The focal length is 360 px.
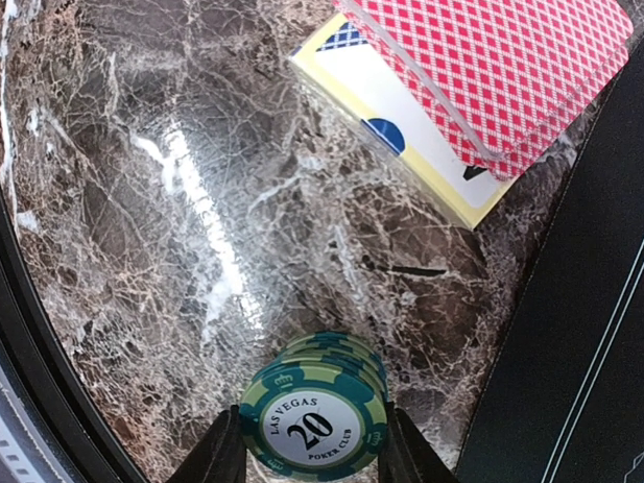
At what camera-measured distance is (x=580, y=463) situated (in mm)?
112

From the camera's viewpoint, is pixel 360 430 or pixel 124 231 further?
pixel 124 231

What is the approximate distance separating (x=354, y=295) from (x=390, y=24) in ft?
0.253

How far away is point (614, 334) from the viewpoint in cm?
10.4

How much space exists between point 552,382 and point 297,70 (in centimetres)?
13.6

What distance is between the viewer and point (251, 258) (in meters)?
0.110

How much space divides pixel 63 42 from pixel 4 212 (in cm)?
7.8

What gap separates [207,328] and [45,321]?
80 millimetres

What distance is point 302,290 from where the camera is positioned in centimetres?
11.1

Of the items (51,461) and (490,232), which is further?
(51,461)

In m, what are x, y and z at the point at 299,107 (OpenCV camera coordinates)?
(-0.007, -0.040, 0.103)

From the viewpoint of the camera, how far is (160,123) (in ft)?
0.348

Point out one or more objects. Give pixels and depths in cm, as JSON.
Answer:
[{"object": "marble tabletop", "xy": [142, 202], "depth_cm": 11.0}, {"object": "red-backed cards", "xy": [498, 67], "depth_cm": 6.5}, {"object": "black mat", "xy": [571, 348], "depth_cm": 10.6}]

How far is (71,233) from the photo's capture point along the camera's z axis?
0.372ft

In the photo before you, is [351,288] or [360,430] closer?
[360,430]

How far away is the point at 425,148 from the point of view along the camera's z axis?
0.084 metres

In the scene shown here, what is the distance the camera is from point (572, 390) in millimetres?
108

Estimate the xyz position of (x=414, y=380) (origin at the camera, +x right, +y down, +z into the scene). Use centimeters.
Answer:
(3.2, 4.7, 11.3)
